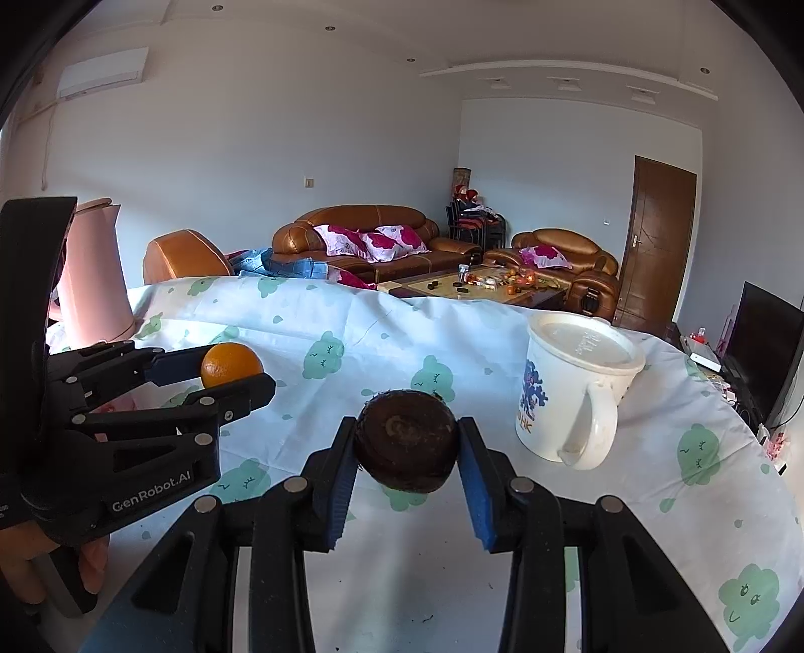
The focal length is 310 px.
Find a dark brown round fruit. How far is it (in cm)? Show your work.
Pixel: (406, 431)
Edge pixels: (355, 433), (458, 447)
Apparent size = sqrt((458 - 355)^2 + (447 - 433)^2) = 104 px
Actual size: about 3.7 cm
Depth = focal length * actual size / apparent size = 310 * 3.7 / 104 = 11.0 cm
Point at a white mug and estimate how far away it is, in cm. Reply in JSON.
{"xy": [582, 365], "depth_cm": 17.0}
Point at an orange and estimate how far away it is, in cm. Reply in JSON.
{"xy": [230, 361], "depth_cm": 14.8}
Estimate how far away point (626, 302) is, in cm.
319.1
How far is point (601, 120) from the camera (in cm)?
253.4
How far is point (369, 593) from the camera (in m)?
0.120
